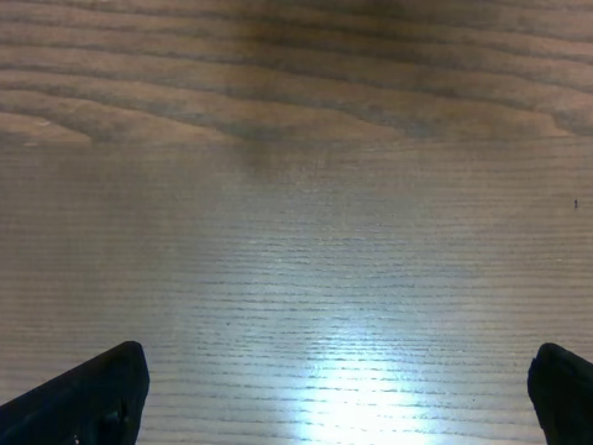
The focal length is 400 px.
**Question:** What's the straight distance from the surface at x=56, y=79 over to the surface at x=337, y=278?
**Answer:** 17.5 centimetres.

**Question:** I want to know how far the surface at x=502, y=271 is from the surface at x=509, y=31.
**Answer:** 12.4 centimetres.

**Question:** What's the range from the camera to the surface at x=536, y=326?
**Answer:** 21.0 centimetres.

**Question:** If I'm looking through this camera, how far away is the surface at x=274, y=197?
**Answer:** 21.3 centimetres.

